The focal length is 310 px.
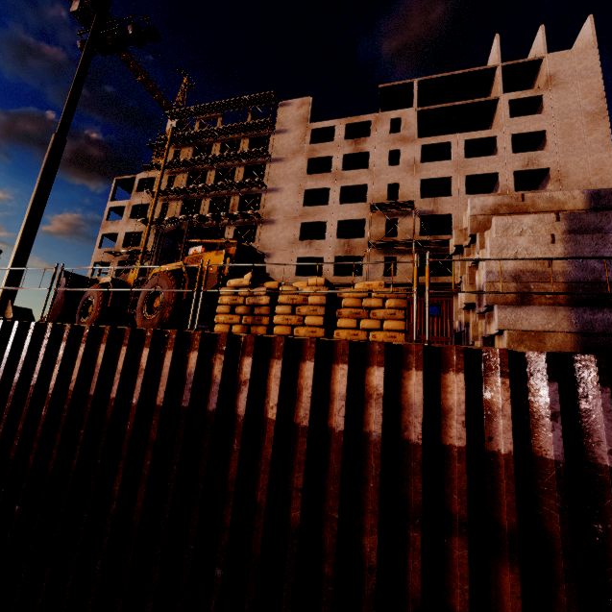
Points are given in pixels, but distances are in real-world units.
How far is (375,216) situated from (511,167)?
12.8 m

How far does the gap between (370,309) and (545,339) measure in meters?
2.62

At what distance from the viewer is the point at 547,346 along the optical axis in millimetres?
4350

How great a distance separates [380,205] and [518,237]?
87.0 feet

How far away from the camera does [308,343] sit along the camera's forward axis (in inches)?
182

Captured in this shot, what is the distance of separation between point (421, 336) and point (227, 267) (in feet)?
48.2

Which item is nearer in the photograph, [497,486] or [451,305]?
[497,486]

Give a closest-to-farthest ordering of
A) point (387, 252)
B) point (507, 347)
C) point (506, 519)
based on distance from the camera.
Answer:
1. point (506, 519)
2. point (507, 347)
3. point (387, 252)

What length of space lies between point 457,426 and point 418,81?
135ft

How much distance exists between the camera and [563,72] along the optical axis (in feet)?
95.6

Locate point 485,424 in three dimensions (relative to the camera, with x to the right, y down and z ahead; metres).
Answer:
(2.25, 1.48, 3.85)

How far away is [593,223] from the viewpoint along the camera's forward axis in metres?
4.61

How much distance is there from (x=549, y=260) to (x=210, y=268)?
299 inches

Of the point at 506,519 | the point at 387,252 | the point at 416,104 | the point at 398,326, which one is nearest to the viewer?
the point at 506,519

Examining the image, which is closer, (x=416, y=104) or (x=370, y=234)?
(x=370, y=234)

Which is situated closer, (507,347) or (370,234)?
(507,347)

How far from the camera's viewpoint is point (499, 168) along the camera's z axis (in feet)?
93.7

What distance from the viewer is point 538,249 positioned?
470cm

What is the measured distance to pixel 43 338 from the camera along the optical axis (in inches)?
251

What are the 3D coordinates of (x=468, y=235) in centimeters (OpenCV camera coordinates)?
(303, -131, 574)

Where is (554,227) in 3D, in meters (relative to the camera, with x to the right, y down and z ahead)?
(3.84, -1.22, 4.74)

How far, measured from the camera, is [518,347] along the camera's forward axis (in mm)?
4444

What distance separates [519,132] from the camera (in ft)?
94.8
